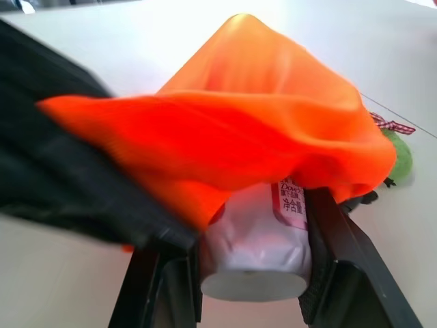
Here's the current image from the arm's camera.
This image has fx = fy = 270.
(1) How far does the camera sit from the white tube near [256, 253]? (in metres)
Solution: 0.060
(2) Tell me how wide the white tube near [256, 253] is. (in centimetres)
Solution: 2.6
